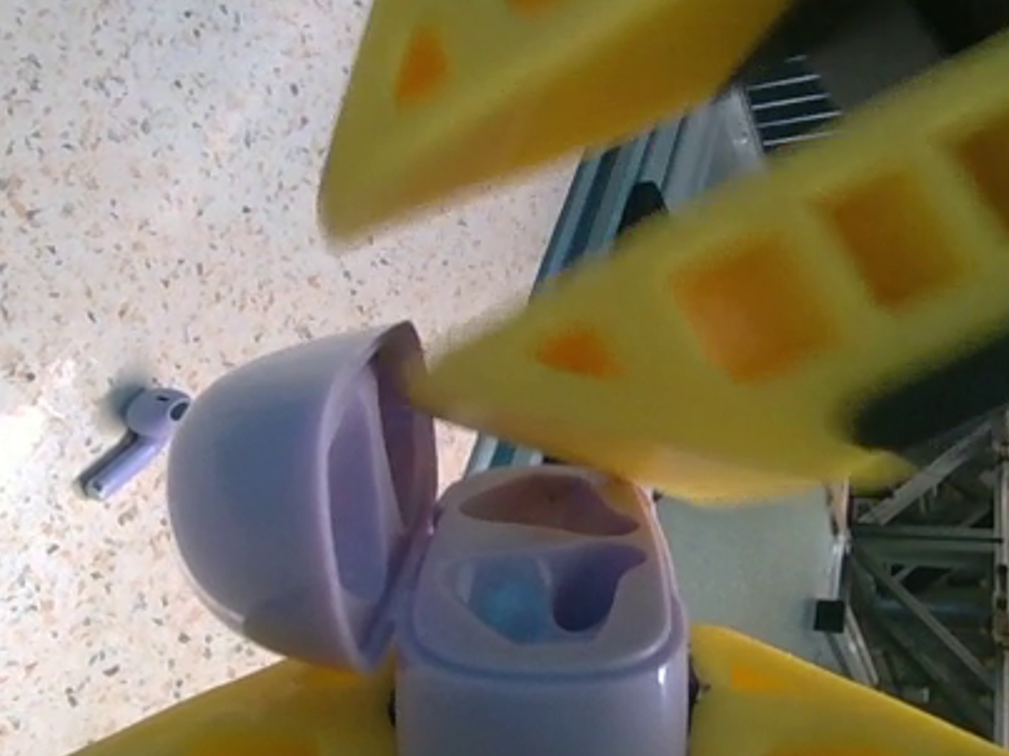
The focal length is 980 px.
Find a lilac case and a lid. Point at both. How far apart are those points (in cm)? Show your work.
Lilac case: at (522, 599), depth ≈ 7.3 cm
Lid: at (306, 456), depth ≈ 6.1 cm
Gap in the image plane ≈ 1.8 cm
Depth gap = 7.3 - 6.1 = 1.2 cm
Distance = √(gap in the image plane² + depth gap²) = √(1.8² + 1.2²) = 2.2 cm
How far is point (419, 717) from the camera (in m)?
0.061
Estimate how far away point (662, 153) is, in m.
0.589
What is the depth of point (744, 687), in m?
0.074
